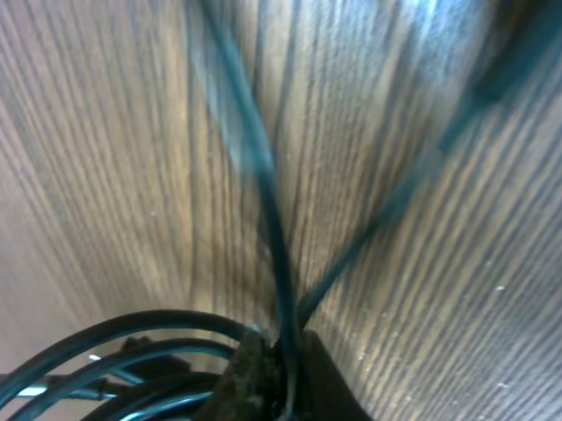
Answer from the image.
- How far does the camera sit from the surface at (84, 20)?
[a] 13 centimetres
[b] 27 centimetres
- a
- Could you estimate how far the surface at (330, 256) is from the camera?
[a] 13 centimetres
[b] 3 centimetres
[c] 5 centimetres
[d] 8 centimetres
- a
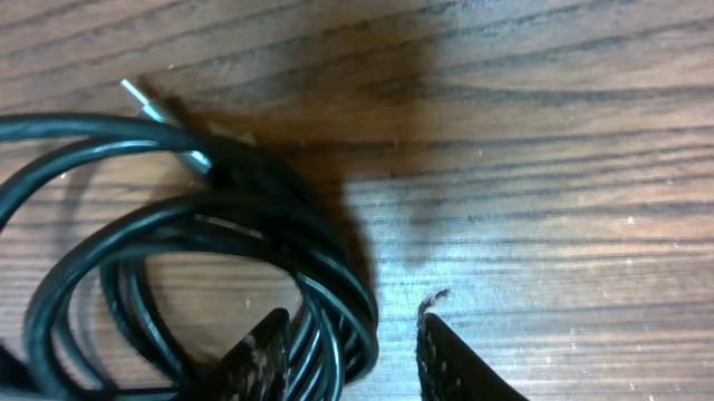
- How far does the camera sit from the surface at (32, 137)?
[a] 9 centimetres
[b] 43 centimetres
[c] 20 centimetres
- a
- Could you estimate how far the surface at (307, 54) is from the camera?
[a] 9 centimetres
[b] 3 centimetres
[c] 5 centimetres
[d] 2 centimetres
- a
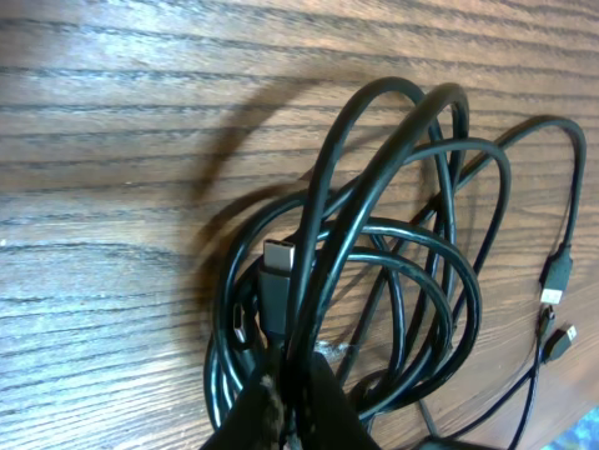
- How far does the camera sit from the surface at (181, 350)?
[a] 27 centimetres
[b] 13 centimetres
[c] 19 centimetres
[d] 38 centimetres
- b
- Could you estimate how far the surface at (82, 295) is from the camera?
[a] 10 centimetres
[b] 6 centimetres
- a
